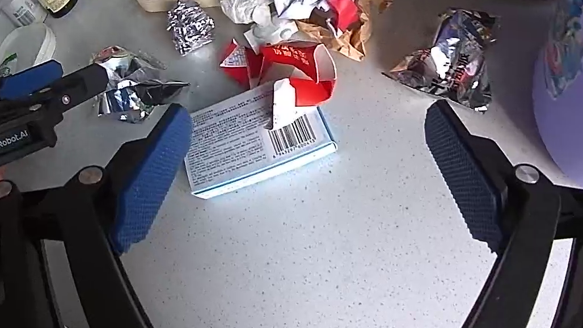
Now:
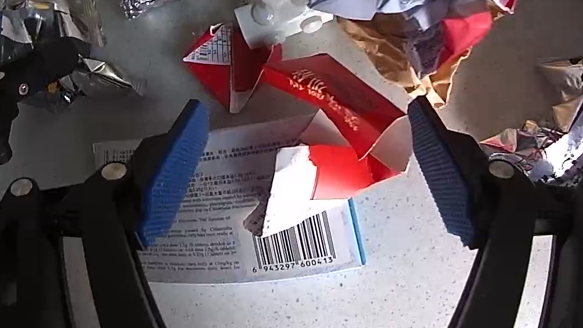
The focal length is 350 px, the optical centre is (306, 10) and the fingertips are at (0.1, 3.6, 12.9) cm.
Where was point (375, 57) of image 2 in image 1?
[320, 38]
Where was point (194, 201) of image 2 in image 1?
[236, 129]
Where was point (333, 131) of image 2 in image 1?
[302, 74]
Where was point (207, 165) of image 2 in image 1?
[241, 109]
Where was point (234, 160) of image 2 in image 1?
[255, 102]
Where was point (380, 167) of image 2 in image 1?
[327, 84]
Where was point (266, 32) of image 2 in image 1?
[262, 40]
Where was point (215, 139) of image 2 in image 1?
[244, 96]
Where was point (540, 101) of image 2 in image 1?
[423, 37]
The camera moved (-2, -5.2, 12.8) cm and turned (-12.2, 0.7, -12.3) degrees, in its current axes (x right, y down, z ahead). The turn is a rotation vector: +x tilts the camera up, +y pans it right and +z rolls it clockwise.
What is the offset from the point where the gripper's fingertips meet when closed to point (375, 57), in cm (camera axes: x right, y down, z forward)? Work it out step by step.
Same point in image 1: (320, 38)
Lens distortion: small
Corrected for the turn = (320, 38) rotated by (12.2, -0.7, 12.3) degrees = (318, -34)
Disparity in y = -34 - 57 = -91 px
Pixels from centre = -34 - 10 = -44 px
Depth = (focal length * move down - pixels from centre * move ahead) / disparity = (350 * (-5.2) - (-44) * 12.8) / (-91) = (-1820 - (-563.2)) / (-91) = -1256.8 / (-91) = 13.8 cm
Right of the camera = (x - centre x) * depth / focal length = (375 - 306) * 13.8 / 350 = 2.7 cm
Down from the camera = (y - centre y) * depth / focal length = (57 - 10) * 13.8 / 350 = 1.9 cm
Offset = (right, down, depth) - fingertips = (2.7, 1.9, 13.8) - (0.1, 3.6, 12.9) = (2.6, -1.7, 0.9) cm
Would closing now pinch that exact spot? maybe
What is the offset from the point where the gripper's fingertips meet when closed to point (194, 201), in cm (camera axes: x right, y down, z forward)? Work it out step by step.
Same point in image 1: (236, 129)
Lens distortion: too large to triangulate
Estimated depth: about 11.4 cm
Right of the camera: about -4.3 cm
Down from the camera: about 7.3 cm
Offset = (right, down, depth) - fingertips = (-4.3, 7.3, 11.4) - (0.1, 3.6, 12.9) = (-4.4, 3.7, -1.5) cm
Would closing now pinch that exact spot? no
